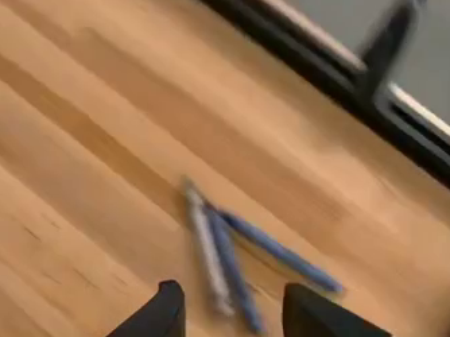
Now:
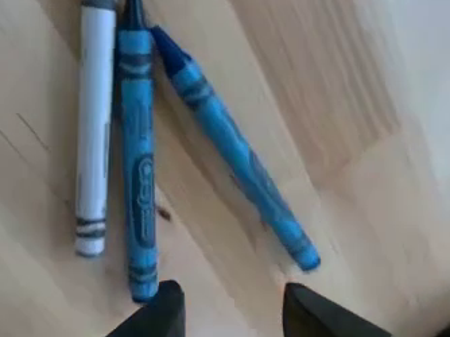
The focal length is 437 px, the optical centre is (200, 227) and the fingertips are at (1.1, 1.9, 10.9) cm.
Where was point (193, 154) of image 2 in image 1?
[254, 255]
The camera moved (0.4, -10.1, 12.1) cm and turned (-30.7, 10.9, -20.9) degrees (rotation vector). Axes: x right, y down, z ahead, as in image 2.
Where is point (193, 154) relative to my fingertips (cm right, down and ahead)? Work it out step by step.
In image 1: (254, 255)
Lens distortion: small
Corrected for the turn = (254, 255) rotated by (30.7, -10.9, 20.9) degrees = (203, 14)
Shift in y = 14 − 154 = -140 px
Pixels from centre = 14 − 227 = -213 px
Depth = (focal length × move down − pixels from centre × move ahead) ÷ shift = (437 × (-10.1) − (-213) × 12.1) ÷ (-140) = (-4413.7 − (-2577.3)) ÷ (-140) = -1836.4 ÷ (-140) = 13.1 cm
Right of the camera = (x − centre x) × depth ÷ focal length = (193 − 200) × 13.1 ÷ 437 = -0.2 cm
Down from the camera = (y − centre y) × depth ÷ focal length = (154 − 227) × 13.1 ÷ 437 = -2.2 cm
From the fingertips = (right, down, depth) − fingertips = (-0.2, -2.2, 13.1) − (1.1, 1.9, 10.9) = (-1.3, -4.1, 2.2) cm
Between the fingers? no
